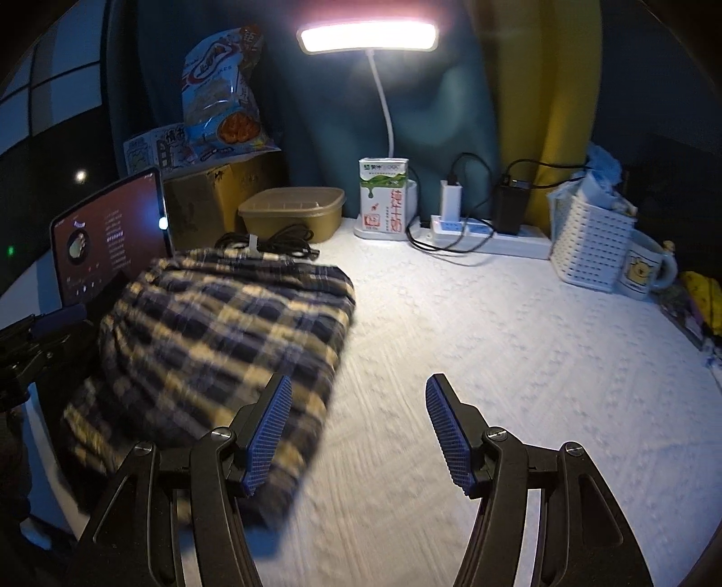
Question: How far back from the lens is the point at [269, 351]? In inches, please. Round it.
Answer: around 8 inches

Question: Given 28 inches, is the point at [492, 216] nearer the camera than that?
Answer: yes

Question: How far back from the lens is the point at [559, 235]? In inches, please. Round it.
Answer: around 12 inches

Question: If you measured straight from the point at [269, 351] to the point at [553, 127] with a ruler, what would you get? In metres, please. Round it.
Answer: around 0.42 metres

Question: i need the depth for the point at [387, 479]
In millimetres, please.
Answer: around 151 millimetres

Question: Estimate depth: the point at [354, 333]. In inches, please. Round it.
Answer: around 10 inches

